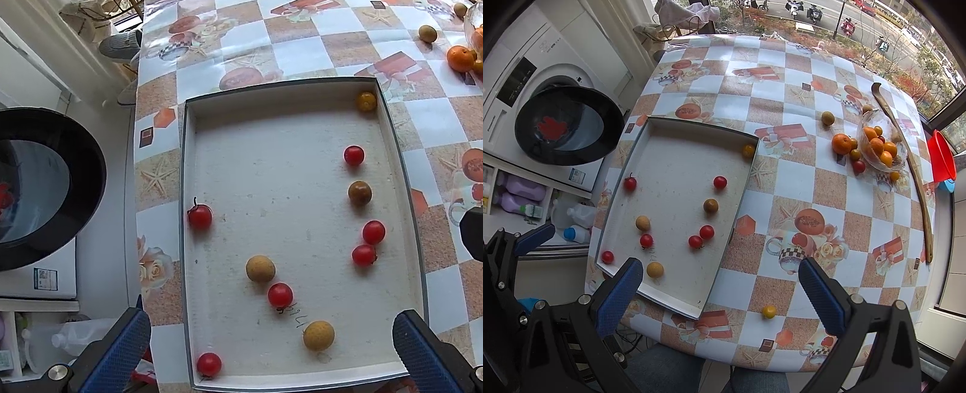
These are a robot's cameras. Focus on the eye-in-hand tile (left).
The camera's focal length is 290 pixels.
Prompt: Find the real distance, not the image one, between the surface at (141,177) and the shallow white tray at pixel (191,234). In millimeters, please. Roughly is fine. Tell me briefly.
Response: Roughly 106 mm in a straight line.

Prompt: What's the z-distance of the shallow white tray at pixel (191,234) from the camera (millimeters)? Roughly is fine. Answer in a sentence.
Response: It's 284 mm away.

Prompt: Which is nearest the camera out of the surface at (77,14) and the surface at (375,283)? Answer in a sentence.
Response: I'd say the surface at (375,283).

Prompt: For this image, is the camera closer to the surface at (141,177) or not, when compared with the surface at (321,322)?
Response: no

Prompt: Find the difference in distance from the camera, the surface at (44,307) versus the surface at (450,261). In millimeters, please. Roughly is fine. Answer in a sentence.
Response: The surface at (44,307) is farther by 514 mm.

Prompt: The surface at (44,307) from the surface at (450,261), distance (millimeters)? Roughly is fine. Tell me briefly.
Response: Roughly 1039 mm in a straight line.

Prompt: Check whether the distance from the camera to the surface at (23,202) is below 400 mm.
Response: no

